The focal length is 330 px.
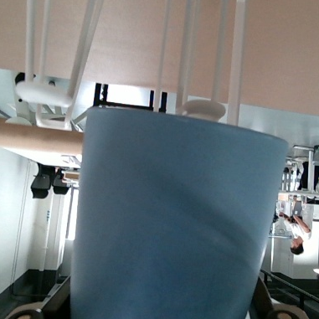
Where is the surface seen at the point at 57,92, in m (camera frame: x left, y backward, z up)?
(0.043, -0.140, 0.028)

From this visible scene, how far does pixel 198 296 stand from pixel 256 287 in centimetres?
4.2

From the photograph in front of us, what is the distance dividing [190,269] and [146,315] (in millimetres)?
19

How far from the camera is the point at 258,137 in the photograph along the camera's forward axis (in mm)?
93

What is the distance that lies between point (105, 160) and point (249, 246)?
5.2 cm

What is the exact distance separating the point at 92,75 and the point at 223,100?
0.220 m

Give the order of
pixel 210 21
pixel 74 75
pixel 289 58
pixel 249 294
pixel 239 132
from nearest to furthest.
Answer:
pixel 239 132 < pixel 249 294 < pixel 74 75 < pixel 210 21 < pixel 289 58

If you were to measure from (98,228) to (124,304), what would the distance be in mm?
24

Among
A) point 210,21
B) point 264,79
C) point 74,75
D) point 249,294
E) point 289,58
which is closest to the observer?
point 249,294

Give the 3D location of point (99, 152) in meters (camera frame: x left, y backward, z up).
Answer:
(0.018, -0.099, 0.002)

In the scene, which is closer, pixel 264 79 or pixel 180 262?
pixel 180 262

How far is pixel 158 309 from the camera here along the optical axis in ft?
0.317

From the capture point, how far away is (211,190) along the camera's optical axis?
91 millimetres

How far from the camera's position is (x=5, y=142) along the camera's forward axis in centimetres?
17.9

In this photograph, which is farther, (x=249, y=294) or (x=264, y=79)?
(x=264, y=79)

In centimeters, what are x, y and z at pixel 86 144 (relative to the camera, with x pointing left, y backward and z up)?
(2.3, -10.7, 0.5)

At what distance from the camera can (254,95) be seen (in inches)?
22.20

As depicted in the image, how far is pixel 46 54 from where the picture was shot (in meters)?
0.464

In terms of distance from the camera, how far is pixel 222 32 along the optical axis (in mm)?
332

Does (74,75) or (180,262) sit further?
(74,75)

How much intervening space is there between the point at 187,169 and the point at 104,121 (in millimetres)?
29

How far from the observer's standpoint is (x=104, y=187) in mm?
98

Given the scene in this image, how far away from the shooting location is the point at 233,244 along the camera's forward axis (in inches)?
3.87
